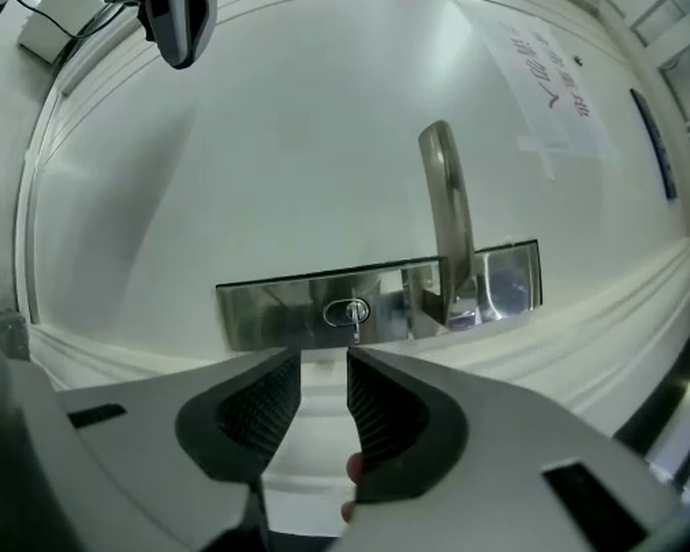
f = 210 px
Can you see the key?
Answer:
yep
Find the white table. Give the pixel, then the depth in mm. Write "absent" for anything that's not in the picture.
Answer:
absent
